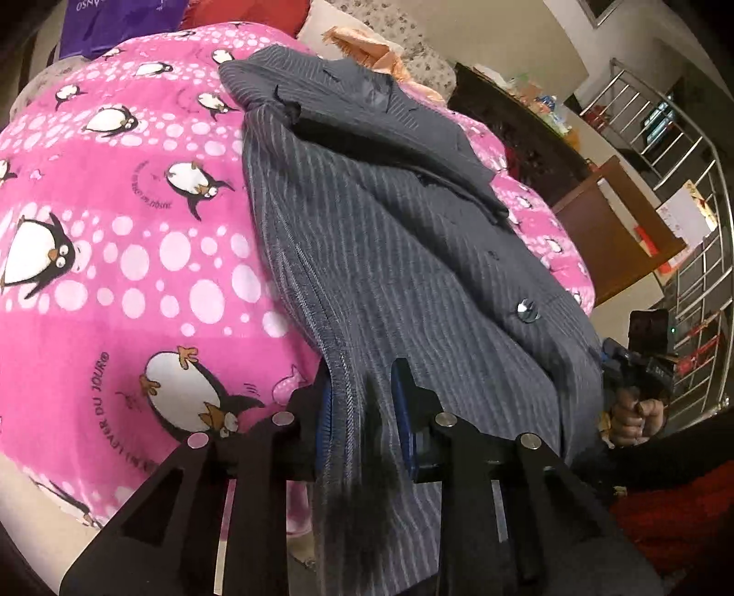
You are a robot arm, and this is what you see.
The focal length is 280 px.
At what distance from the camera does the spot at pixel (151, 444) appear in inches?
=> 3
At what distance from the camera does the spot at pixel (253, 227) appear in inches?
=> 6
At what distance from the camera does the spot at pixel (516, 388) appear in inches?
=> 6
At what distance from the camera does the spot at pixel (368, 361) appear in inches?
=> 5
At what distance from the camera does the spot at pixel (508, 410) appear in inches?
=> 6
